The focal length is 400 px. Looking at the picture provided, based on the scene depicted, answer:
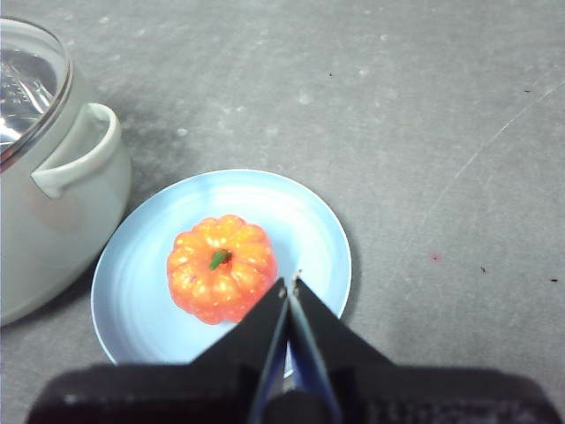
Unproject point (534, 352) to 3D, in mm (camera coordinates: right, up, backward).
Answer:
(173, -100, -282)

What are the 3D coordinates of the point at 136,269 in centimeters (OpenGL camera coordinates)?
(-12.8, -5.0, -33.5)

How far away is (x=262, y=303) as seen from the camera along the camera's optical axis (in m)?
0.11

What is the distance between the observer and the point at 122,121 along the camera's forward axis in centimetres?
46.1

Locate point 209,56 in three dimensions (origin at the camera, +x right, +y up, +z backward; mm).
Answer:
(-106, 205, -531)

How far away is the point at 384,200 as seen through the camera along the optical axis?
0.37 meters

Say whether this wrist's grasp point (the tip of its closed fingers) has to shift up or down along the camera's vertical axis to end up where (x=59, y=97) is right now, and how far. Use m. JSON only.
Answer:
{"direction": "up", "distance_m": 0.102}

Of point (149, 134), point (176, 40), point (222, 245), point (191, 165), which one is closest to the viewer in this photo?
point (222, 245)

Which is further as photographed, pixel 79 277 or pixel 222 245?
pixel 79 277

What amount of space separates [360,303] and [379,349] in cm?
3.7

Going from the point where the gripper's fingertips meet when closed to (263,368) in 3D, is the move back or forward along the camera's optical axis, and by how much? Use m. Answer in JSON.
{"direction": "back", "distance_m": 0.056}

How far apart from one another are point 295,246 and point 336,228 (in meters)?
0.04

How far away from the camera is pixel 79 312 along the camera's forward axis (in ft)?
1.05

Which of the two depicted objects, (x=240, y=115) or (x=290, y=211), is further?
(x=240, y=115)

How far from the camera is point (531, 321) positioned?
11.63 inches

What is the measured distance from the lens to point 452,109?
1.445 feet

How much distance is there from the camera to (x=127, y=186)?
34.8cm

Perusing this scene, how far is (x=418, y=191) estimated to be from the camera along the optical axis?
37.4cm

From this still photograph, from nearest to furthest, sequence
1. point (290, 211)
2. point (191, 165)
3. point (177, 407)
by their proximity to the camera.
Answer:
point (177, 407)
point (290, 211)
point (191, 165)

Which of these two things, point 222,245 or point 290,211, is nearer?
point 222,245

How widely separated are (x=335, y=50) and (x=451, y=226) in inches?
11.62

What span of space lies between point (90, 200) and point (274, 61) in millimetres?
318

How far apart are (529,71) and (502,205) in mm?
216

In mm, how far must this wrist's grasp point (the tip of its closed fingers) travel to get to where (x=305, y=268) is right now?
199

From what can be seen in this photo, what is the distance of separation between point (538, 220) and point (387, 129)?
167 mm

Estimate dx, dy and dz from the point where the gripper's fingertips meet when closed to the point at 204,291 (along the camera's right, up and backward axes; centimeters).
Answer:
(-5.7, -2.8, -13.2)

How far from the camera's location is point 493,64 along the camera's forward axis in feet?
1.59
